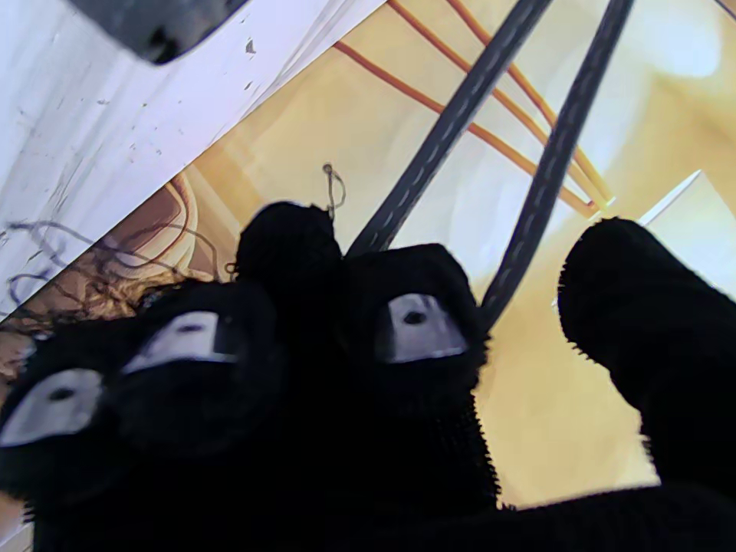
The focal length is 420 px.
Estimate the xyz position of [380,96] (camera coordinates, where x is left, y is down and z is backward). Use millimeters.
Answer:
(-14, -215, -505)

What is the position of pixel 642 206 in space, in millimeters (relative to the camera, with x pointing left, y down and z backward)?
(-306, -78, -506)

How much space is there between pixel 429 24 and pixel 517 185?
0.23m

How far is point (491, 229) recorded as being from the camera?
1.598 feet

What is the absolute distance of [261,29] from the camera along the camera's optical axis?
1.228 feet

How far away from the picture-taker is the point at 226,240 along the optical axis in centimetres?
46.8

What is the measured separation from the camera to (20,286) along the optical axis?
0.41 meters

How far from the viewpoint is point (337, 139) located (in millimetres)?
495

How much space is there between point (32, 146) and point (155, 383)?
319 mm

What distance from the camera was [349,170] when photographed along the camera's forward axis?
1.605 ft

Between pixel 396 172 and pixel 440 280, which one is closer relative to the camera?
pixel 440 280

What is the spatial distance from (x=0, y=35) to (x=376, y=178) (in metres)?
0.35

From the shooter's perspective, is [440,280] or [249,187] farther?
[249,187]

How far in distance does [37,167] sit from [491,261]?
437 mm

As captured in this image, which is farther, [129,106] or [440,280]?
[129,106]

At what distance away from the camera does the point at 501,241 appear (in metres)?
0.49

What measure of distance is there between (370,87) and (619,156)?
0.30 metres

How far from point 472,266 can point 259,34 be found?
0.32m

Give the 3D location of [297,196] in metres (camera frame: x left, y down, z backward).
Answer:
(0.083, -0.092, -0.482)

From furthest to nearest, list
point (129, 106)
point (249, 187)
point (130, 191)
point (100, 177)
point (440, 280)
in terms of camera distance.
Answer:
point (249, 187) → point (130, 191) → point (100, 177) → point (129, 106) → point (440, 280)

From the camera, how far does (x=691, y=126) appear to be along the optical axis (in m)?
0.53

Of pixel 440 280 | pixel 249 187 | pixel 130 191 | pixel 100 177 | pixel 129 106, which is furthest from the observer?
pixel 249 187

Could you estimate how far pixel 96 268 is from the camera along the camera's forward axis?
1.512 feet
